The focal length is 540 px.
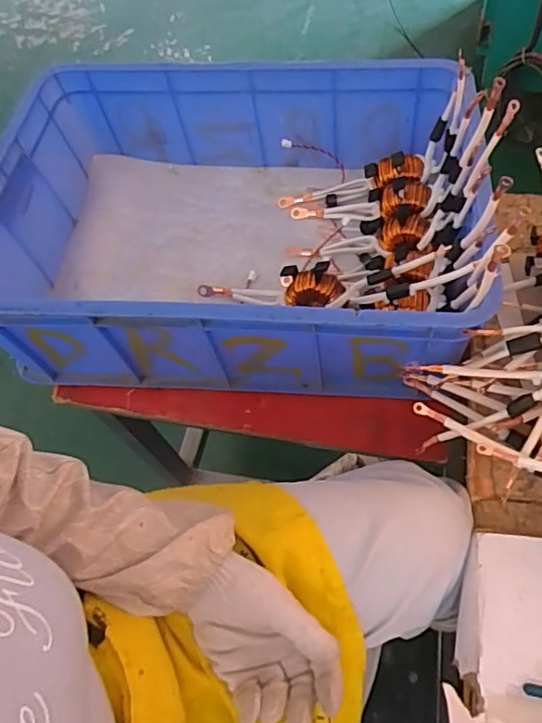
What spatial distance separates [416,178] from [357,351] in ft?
0.959

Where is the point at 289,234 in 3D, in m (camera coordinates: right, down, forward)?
(0.030, -0.196, 0.809)

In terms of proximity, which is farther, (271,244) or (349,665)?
(271,244)

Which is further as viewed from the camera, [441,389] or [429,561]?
[441,389]

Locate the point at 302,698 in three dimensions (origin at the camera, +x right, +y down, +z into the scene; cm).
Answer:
(2.8, 26.4, 46.7)

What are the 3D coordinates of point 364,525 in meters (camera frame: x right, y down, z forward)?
(0.088, 0.146, 0.512)

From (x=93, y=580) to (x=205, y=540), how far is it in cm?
8.7

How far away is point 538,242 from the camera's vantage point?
62.3 centimetres

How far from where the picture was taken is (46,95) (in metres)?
0.753

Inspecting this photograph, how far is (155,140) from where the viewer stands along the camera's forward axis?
0.834m

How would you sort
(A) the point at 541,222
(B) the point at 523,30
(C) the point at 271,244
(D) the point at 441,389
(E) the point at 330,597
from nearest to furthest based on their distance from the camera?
(E) the point at 330,597 → (D) the point at 441,389 → (A) the point at 541,222 → (C) the point at 271,244 → (B) the point at 523,30

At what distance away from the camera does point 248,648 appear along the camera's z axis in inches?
18.79

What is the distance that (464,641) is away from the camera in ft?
1.644

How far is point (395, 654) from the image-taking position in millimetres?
1165

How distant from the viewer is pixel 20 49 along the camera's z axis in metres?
2.341

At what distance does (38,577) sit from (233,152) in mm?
706

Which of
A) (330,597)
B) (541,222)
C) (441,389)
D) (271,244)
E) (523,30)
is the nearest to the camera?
(330,597)

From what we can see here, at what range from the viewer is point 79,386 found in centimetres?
73.7

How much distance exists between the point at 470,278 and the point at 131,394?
0.444m

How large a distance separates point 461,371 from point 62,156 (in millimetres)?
657

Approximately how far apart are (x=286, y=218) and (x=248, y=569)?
526 millimetres

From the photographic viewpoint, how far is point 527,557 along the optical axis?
20.06 inches

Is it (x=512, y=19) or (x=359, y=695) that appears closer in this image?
(x=359, y=695)
